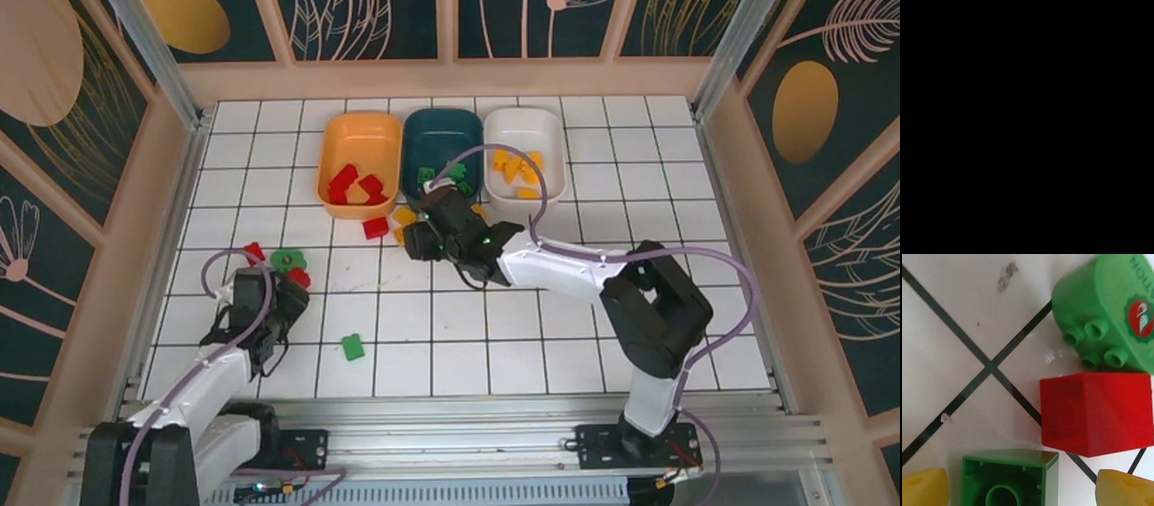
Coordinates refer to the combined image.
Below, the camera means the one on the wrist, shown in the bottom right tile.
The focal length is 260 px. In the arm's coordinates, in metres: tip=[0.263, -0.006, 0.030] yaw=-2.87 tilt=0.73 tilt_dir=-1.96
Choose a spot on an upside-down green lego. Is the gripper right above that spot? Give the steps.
Upside-down green lego: pixel (1005, 503)
Going straight down, the gripper lands at: (1022, 481)
Gap right in the image: about -0.005 m
Gap up in the image: about -0.008 m
Image right, in the arm's axes = (cos(yaw), sin(yaw)) = (cos(-2.87), sin(-2.87)) = (-0.963, -0.268)
Image up, in the arm's axes = (-sin(yaw), cos(yaw)) = (0.268, -0.963)
Move = gap right * image right + gap up * image up = -0.005 * (-0.963, -0.268) + (-0.008) * (0.268, -0.963) = (0.003, 0.009) m
Goal = tip + move = (0.263, -0.006) + (0.003, 0.009) = (0.266, 0.003) m
Length of the move = sqrt(0.003^2 + 0.009^2) = 0.009 m
Lined up (within 0.02 m)? 0.009 < 0.02, so yes
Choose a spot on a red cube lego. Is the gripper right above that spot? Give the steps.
Red cube lego: pixel (1097, 413)
Going straight down, the gripper lands at: (1022, 481)
Gap right in the image: about 0.026 m
Gap up in the image: about 0.024 m
Image right, in the arm's axes = (cos(yaw), sin(yaw)) = (cos(-2.87), sin(-2.87)) = (-0.963, -0.268)
Image up, in the arm's axes = (-sin(yaw), cos(yaw)) = (0.268, -0.963)
Move = gap right * image right + gap up * image up = 0.026 * (-0.963, -0.268) + 0.024 * (0.268, -0.963) = (-0.019, -0.030) m
Goal = tip + move = (0.263, -0.006) + (-0.019, -0.030) = (0.244, -0.036) m
Length of the move = sqrt((-0.019)^2 + (-0.030)^2) = 0.036 m
Lined up (within 0.02 m)? 0.036 >= 0.02, so no
